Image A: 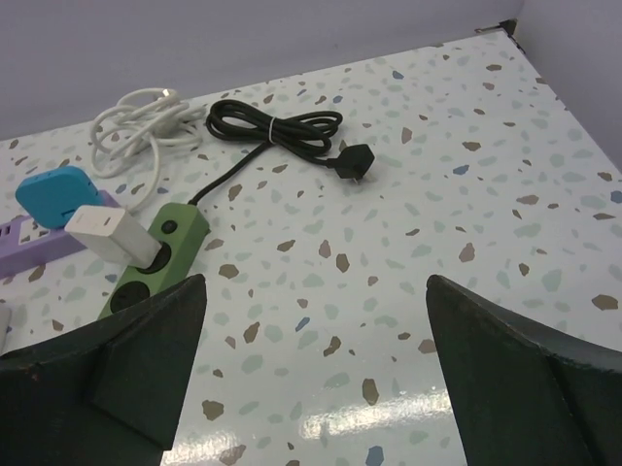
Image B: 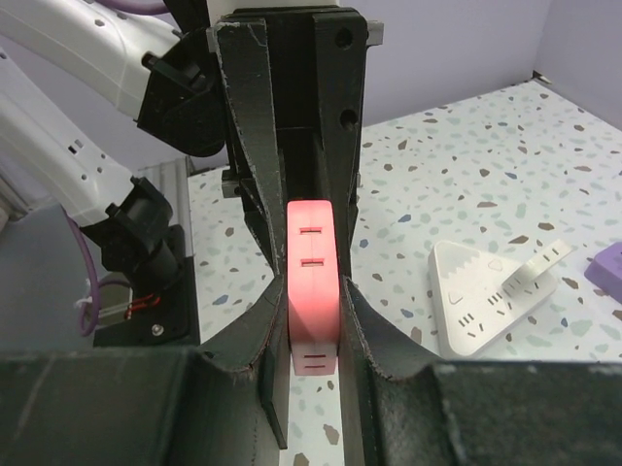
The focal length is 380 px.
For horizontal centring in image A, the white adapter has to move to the right.
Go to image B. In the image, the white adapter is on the right.
